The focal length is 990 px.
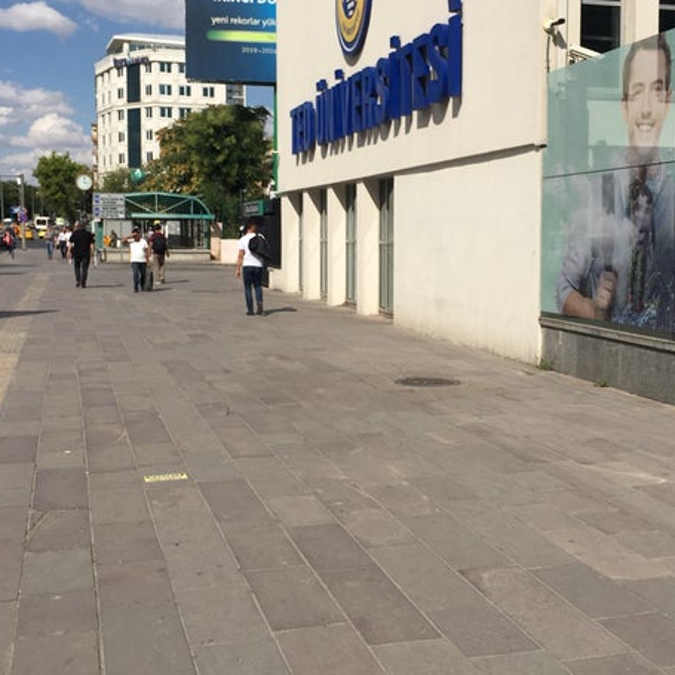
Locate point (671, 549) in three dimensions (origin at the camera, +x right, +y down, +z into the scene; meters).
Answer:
(1.70, 1.08, 5.03)

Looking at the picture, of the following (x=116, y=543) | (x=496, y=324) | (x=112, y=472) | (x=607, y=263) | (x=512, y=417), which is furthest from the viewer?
(x=496, y=324)

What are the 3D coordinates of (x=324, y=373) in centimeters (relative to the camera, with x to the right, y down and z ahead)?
(-15, 40, 1108)

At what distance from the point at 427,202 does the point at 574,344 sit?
5205 mm

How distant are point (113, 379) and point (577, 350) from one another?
501 cm

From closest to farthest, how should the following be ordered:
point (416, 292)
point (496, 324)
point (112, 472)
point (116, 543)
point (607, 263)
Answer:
1. point (116, 543)
2. point (112, 472)
3. point (607, 263)
4. point (496, 324)
5. point (416, 292)

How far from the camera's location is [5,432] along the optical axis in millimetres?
7941

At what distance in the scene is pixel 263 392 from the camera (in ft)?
32.0

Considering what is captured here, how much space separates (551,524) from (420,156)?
1079 centimetres

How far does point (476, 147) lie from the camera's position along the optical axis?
520 inches

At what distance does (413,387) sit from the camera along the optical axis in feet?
33.2

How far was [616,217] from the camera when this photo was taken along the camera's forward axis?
988 centimetres

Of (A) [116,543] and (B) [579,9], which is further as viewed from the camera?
(B) [579,9]

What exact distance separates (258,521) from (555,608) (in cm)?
186

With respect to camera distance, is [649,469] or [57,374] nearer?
[649,469]

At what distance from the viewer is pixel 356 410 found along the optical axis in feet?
29.0

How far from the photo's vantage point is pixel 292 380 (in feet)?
34.5

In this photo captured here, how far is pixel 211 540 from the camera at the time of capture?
17.0 feet

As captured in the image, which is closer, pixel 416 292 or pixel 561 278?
pixel 561 278

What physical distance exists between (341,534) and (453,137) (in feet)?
32.0

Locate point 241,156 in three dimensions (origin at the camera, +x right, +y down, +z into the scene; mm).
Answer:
(-5184, -9735, 52893)

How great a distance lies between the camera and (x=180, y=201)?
53938 mm

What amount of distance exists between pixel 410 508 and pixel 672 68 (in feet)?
17.3
